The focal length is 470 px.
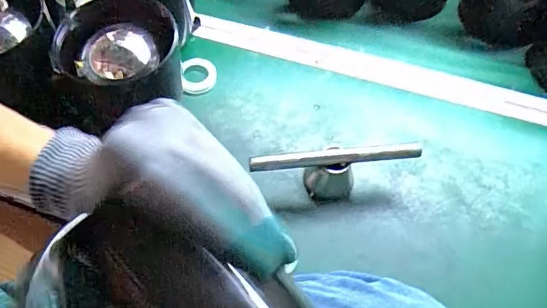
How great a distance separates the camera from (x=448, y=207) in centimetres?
60.8

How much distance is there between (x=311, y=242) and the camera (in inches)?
22.02

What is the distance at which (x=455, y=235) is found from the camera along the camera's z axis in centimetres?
58.9

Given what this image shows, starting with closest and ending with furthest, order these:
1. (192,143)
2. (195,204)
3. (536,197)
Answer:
(195,204)
(192,143)
(536,197)

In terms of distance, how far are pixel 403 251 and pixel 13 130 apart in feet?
1.443

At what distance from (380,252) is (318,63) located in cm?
29.2

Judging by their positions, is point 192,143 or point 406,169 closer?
point 192,143

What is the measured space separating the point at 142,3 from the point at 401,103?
0.386m

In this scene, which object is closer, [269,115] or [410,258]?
[410,258]

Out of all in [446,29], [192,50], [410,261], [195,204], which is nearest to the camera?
[195,204]

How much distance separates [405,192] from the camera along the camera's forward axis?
615 millimetres

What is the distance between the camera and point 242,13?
2.563 feet

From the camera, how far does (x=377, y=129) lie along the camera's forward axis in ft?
2.150

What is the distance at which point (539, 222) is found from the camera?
1.992 ft

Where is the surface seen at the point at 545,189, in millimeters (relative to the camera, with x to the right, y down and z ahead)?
(334, 42, 629)

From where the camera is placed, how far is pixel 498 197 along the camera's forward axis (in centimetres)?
62.0

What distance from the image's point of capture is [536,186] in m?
0.631

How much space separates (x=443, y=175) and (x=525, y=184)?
0.098 m

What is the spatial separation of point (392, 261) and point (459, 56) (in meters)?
0.364

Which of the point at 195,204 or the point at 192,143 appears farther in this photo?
the point at 192,143

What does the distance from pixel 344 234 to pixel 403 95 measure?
236 mm

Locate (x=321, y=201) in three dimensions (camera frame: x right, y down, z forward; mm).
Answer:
(59, 59, 609)

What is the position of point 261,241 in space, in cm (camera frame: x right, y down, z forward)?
(-0.6, 4.0, 22.1)
